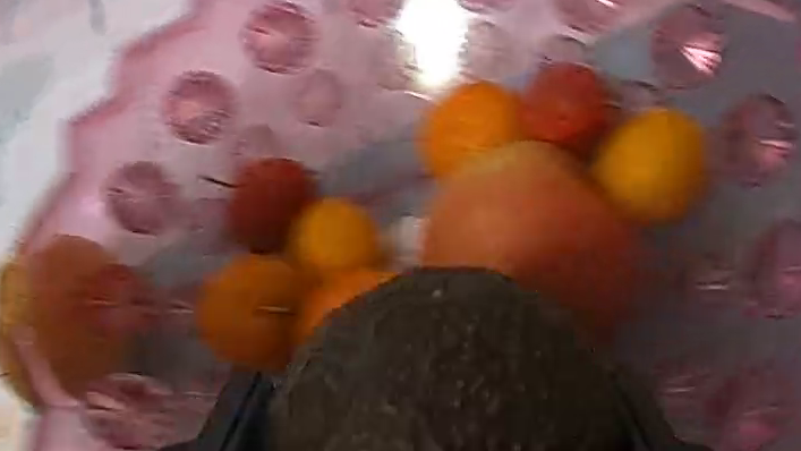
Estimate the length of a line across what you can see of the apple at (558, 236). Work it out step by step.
True span ≈ 6.5 cm
Opposite edges: (436, 183), (642, 273)
Span in the image = √((642 − 436)² + (273 − 183)²) = 225 px
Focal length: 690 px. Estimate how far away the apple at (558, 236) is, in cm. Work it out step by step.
Depth = focal length × true span / span in the image = 690 × 6.5 / 225 = 19.9 cm
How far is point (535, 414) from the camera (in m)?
0.091
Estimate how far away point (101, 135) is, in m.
0.243
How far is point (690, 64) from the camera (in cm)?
21.7
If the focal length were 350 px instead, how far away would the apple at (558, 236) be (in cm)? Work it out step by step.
Depth = focal length × true span / span in the image = 350 × 6.5 / 225 = 10.1 cm
